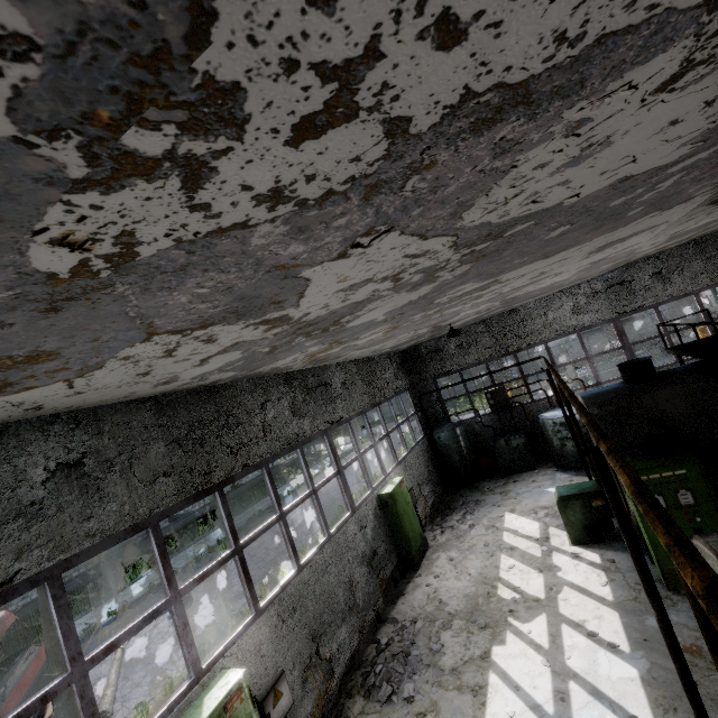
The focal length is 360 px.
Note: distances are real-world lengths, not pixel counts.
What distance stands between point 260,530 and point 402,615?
4.91m

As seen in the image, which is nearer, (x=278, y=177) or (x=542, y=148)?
(x=278, y=177)

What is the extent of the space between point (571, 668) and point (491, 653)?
57.3 inches

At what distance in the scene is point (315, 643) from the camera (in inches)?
287

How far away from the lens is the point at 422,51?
1252 millimetres

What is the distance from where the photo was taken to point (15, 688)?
7.37m

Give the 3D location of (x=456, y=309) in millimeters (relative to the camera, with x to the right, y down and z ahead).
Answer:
(2416, -1243, 8938)

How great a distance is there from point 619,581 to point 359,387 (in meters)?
8.53

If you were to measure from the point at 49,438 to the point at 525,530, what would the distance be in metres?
12.0

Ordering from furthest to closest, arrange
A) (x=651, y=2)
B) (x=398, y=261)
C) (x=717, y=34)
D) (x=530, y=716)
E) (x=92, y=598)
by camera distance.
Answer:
(x=92, y=598), (x=530, y=716), (x=398, y=261), (x=717, y=34), (x=651, y=2)

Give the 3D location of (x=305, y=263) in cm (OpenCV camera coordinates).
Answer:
(-41, -73, 274)

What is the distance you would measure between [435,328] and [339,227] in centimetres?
1029

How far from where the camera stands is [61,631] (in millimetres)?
4184

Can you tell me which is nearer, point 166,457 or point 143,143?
point 143,143

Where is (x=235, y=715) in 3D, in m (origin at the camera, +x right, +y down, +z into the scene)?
(-1.74, 4.99, 5.03)

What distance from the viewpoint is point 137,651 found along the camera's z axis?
1233cm

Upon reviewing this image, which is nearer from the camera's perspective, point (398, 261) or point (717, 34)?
point (717, 34)

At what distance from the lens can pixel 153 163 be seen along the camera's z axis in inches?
52.1

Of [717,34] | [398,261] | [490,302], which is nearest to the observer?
[717,34]

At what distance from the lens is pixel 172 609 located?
5.32 meters

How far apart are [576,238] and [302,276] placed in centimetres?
464

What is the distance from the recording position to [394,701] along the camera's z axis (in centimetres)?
687

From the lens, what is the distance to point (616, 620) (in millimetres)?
6914
